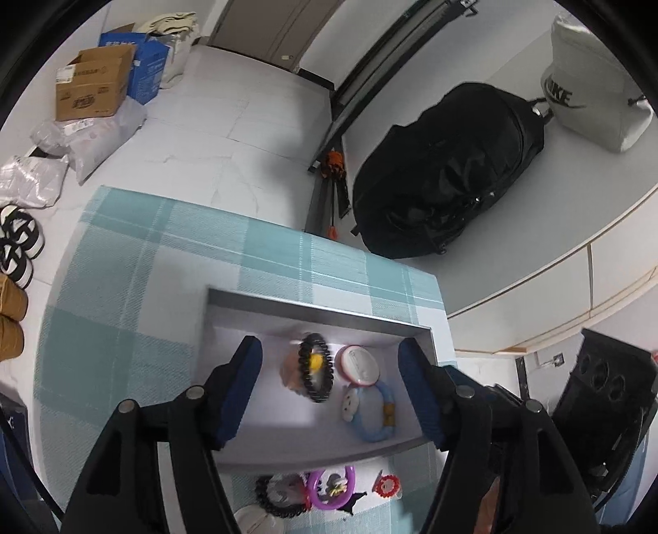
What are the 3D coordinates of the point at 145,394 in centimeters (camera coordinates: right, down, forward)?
(-12.0, 7.6, 12.2)

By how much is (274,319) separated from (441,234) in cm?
38.9

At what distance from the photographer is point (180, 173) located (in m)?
0.686

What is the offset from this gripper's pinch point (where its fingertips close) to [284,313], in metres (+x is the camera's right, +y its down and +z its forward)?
(-0.027, -0.014, 0.028)

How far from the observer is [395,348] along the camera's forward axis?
23.2cm

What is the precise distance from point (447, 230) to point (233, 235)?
1.245 feet

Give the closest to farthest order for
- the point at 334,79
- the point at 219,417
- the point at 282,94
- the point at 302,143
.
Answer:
the point at 219,417 → the point at 302,143 → the point at 282,94 → the point at 334,79

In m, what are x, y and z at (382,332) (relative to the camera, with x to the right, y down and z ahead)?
(0.045, 0.043, 0.202)

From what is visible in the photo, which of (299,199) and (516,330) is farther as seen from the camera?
(299,199)

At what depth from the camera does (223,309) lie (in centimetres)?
14.7

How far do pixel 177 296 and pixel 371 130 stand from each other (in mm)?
1050

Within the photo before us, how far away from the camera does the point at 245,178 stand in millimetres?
829

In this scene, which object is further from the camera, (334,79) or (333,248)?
(334,79)

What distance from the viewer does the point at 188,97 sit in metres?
0.856

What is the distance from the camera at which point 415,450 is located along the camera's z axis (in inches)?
8.21

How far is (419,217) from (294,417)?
402mm

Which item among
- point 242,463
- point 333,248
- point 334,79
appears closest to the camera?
point 242,463

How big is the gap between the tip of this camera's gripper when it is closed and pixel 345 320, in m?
0.046

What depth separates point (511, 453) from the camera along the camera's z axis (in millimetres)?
50

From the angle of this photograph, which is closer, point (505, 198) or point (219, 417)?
point (219, 417)

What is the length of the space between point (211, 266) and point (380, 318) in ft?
0.457

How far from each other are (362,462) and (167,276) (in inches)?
7.38

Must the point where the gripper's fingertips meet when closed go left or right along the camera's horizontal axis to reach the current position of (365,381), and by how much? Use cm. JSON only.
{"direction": "right", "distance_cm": 3.2}

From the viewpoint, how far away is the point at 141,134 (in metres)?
0.643

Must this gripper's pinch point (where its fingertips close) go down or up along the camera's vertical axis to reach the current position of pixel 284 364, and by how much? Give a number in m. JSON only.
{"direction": "down", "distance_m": 0.029}

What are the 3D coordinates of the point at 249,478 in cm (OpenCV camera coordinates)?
(-5.5, 13.9, 13.1)

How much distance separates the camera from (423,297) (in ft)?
1.070
